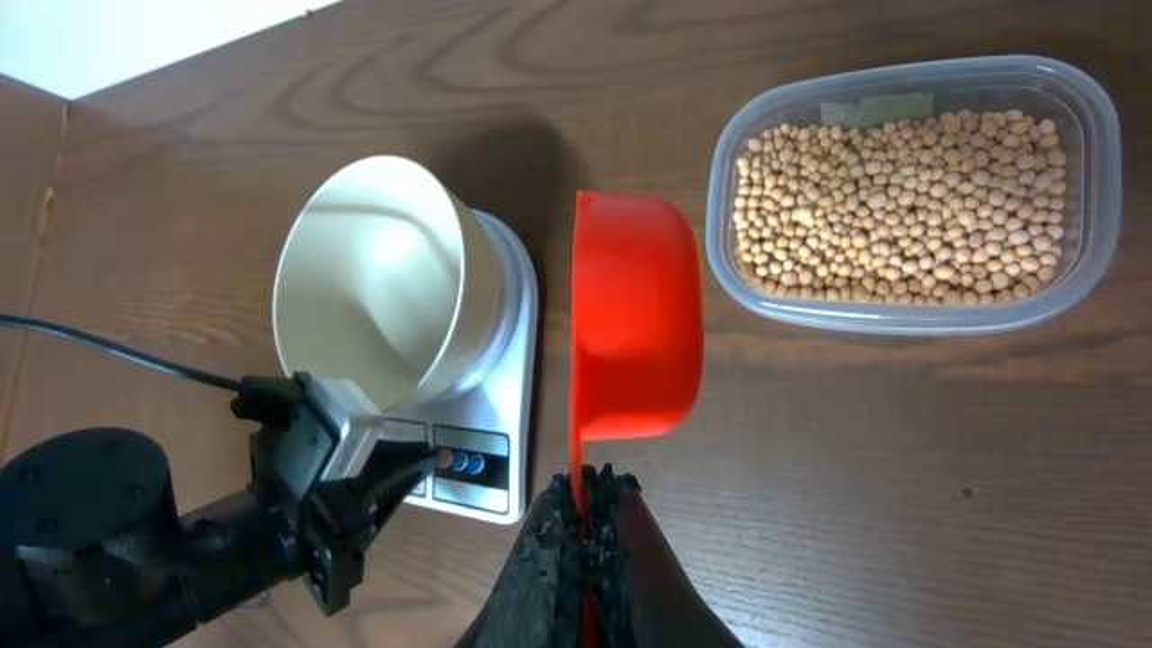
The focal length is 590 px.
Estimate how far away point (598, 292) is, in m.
0.098
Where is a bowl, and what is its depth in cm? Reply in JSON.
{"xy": [1034, 83], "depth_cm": 24.4}
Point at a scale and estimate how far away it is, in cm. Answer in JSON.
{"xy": [470, 422], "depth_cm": 41.0}
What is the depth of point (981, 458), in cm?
28.8
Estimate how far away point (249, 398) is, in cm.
29.2
